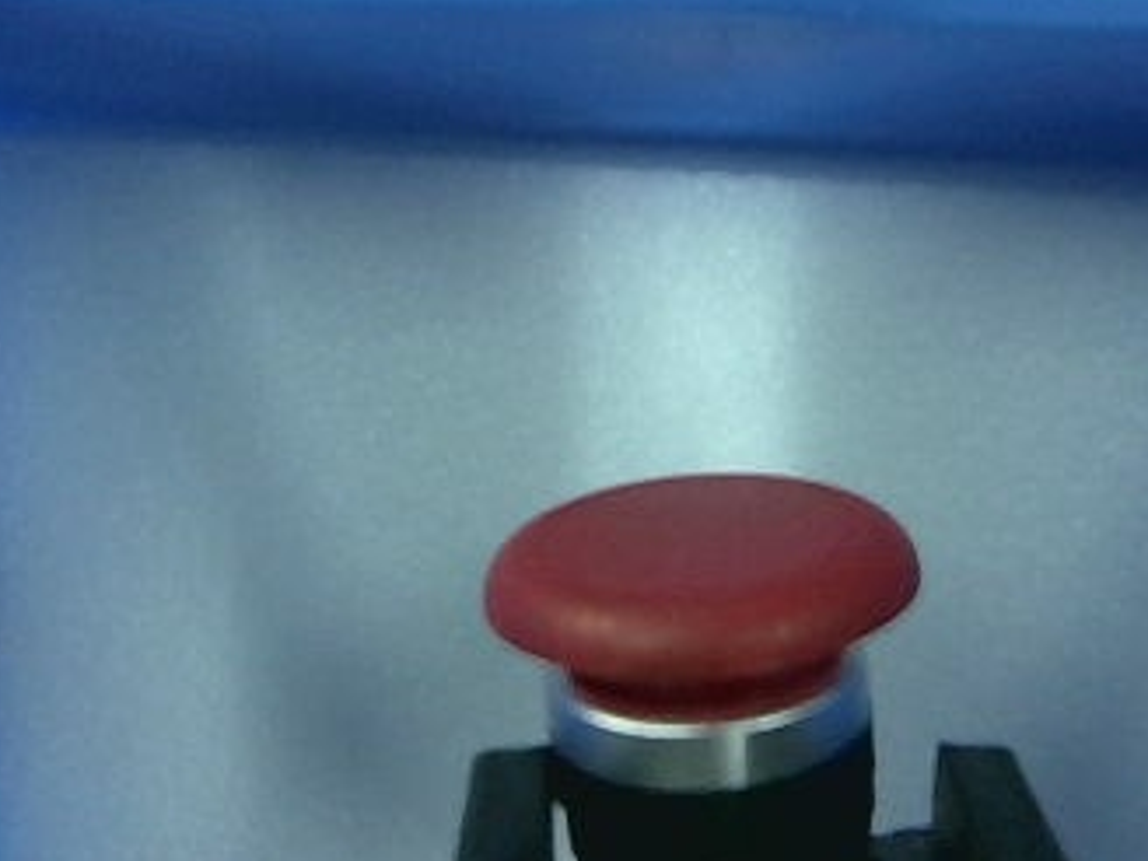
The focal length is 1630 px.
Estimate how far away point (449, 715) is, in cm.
19.9
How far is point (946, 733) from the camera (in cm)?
19.5
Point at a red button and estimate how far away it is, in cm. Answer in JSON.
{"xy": [712, 596], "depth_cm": 14.1}
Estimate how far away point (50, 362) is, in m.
0.19
